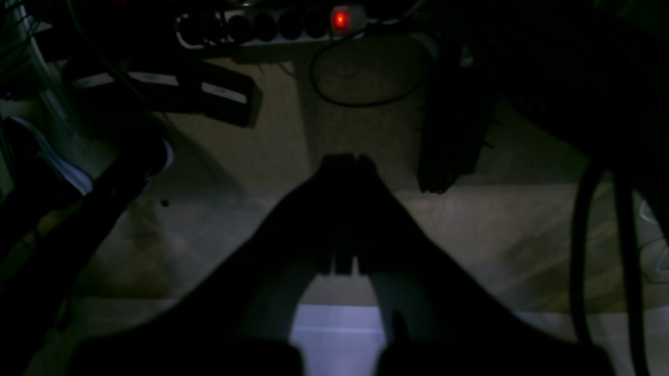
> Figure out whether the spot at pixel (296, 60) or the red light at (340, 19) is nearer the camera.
the red light at (340, 19)
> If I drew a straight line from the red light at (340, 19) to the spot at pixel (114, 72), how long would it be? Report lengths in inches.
18.1 in
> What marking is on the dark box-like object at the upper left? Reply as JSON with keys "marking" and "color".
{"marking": "stripes", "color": "white"}
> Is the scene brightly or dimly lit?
The scene is very dimly lit.
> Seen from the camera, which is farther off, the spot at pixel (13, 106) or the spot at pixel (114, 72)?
the spot at pixel (13, 106)
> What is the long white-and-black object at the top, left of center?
a power strip
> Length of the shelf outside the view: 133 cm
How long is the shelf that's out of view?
The shelf is 133 cm long.
